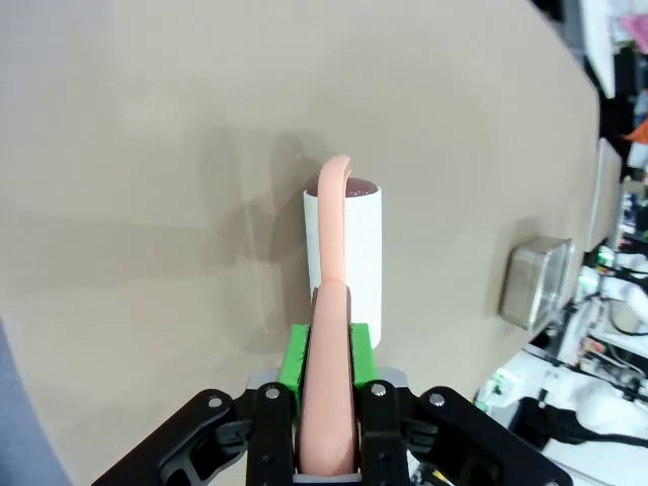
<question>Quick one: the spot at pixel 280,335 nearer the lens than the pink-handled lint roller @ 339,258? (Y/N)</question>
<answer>N</answer>
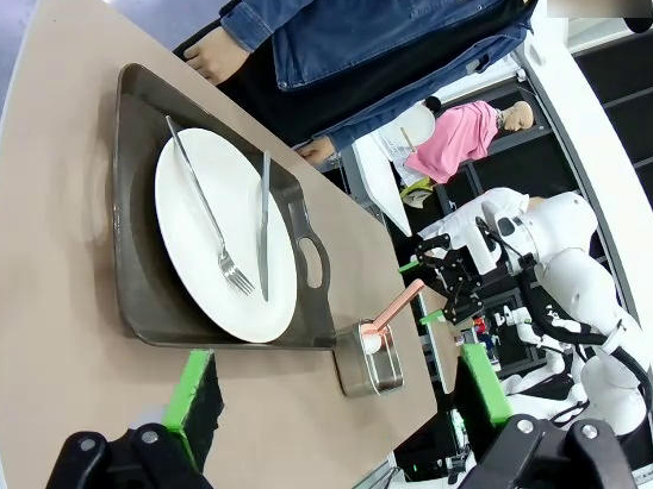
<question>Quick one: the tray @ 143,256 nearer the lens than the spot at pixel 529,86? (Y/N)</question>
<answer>Y</answer>
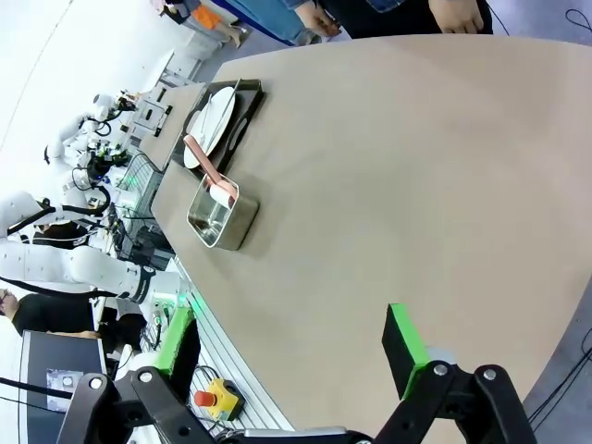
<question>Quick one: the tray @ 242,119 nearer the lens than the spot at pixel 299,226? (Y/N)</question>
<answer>N</answer>
